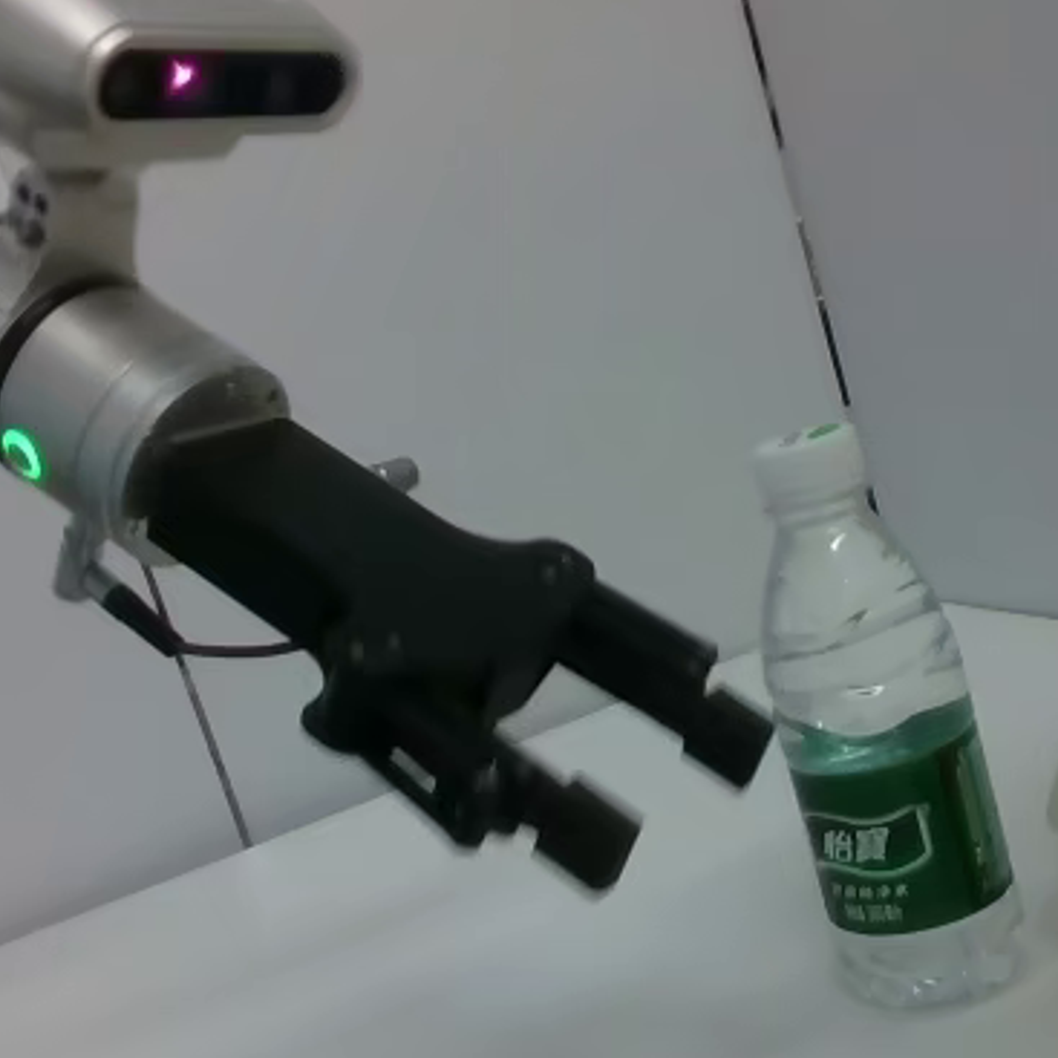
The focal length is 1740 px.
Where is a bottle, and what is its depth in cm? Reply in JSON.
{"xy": [860, 652], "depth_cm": 50.9}
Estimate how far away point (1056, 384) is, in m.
0.85
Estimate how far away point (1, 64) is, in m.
0.39
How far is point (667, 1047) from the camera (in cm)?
57.0
